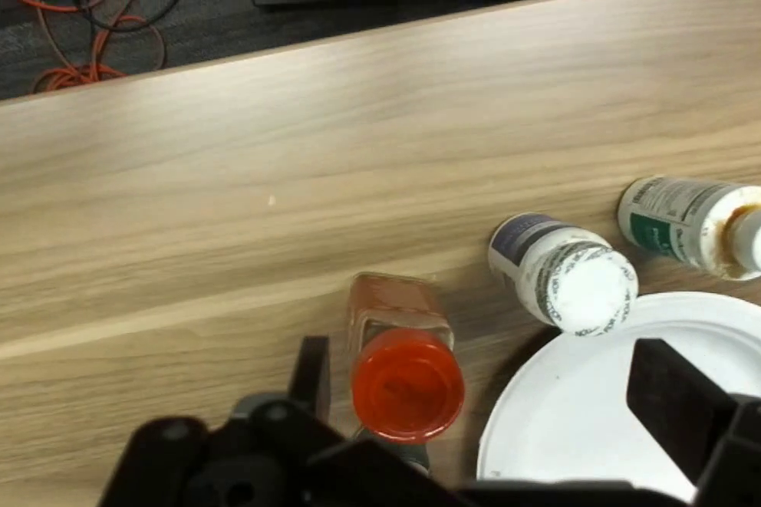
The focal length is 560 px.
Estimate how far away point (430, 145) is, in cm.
30.0
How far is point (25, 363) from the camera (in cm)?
31.6
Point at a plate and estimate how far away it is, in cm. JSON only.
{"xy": [565, 434], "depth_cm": 34.5}
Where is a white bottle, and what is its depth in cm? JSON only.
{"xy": [719, 225], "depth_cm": 23.9}
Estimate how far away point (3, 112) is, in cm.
28.5
